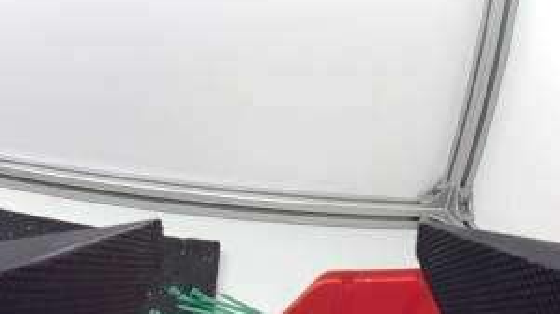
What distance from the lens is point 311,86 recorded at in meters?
0.608

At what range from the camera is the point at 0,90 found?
57.7 centimetres

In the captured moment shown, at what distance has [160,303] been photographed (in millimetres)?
430

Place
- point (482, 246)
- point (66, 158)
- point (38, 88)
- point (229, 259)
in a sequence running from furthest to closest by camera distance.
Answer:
point (66, 158) → point (38, 88) → point (229, 259) → point (482, 246)

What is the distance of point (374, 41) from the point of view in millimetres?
585

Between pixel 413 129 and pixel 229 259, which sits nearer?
pixel 229 259

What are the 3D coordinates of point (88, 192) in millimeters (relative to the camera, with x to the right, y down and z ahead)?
(-298, 59, 611)

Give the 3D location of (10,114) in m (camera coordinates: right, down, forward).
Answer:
(-0.446, -0.061, 0.595)

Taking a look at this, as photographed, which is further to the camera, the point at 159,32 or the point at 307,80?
the point at 307,80

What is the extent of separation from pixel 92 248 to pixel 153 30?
21.40 inches

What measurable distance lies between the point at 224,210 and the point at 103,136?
222 mm

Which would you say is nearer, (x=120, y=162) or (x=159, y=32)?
(x=159, y=32)

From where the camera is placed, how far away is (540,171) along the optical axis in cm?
47.0

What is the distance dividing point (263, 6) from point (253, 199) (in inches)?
11.06

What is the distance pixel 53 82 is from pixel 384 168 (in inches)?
21.35

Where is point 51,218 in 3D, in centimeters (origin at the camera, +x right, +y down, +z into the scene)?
(-33.4, 9.5, 55.1)

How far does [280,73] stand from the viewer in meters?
0.597

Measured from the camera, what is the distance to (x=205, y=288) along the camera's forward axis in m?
0.464

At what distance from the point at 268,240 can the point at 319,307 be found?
0.248 metres

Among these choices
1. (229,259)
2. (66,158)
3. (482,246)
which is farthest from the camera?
(66,158)

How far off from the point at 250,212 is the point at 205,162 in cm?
10.3

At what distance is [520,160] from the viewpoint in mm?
519

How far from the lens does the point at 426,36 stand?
58.4cm
